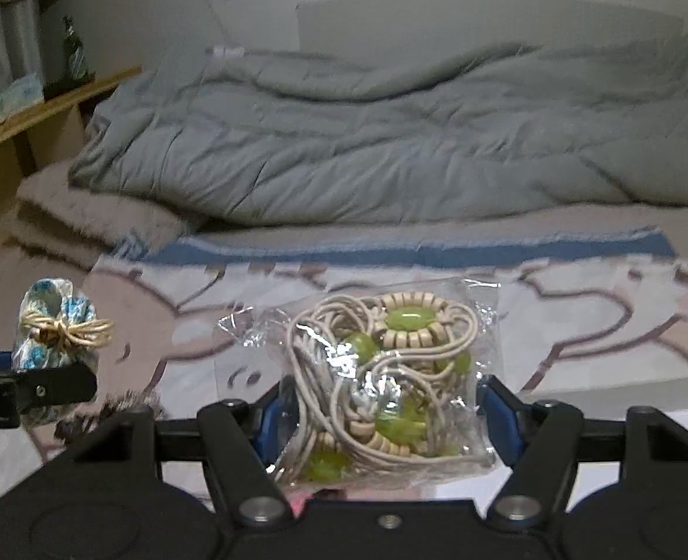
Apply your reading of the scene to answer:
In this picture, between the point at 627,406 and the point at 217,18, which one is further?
the point at 217,18

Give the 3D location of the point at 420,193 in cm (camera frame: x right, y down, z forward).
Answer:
(13.2, -15.1, 75.0)

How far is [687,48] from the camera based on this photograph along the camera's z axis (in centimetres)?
74.4

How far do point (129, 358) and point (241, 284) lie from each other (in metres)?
0.197

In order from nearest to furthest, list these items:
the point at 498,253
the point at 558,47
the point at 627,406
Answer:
1. the point at 627,406
2. the point at 498,253
3. the point at 558,47

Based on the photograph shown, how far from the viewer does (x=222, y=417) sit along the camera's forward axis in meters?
0.090

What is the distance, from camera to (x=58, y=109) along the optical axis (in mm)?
918

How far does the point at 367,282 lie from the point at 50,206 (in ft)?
2.207

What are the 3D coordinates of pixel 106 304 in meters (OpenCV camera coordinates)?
(-0.383, 0.039, 0.628)

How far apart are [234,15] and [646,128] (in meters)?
1.141

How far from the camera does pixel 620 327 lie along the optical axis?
0.440 meters

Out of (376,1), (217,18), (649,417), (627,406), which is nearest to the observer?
(649,417)

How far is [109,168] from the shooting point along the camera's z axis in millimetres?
740

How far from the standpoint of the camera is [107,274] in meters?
0.666

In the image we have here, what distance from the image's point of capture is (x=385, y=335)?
13.2 cm

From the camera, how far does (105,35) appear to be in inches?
45.98

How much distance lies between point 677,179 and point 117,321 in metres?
1.012

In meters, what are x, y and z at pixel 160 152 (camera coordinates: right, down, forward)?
(-0.355, -0.239, 0.759)

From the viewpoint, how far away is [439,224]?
0.733 meters

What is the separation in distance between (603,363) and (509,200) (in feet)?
1.293

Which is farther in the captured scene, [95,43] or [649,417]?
[95,43]

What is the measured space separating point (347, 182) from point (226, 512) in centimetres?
74.0

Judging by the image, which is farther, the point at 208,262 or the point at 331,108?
the point at 331,108
